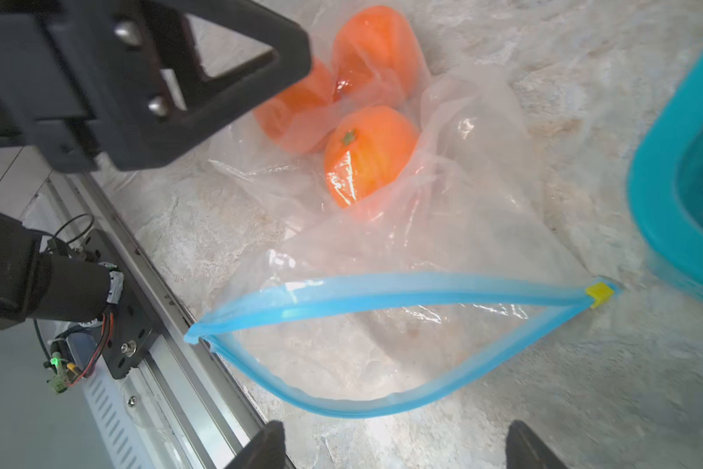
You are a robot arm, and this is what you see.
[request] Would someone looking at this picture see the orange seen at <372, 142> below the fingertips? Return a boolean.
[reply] False
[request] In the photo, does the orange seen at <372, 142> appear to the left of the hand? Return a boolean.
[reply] True
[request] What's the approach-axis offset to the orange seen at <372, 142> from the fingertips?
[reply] Approx. 16.2 centimetres
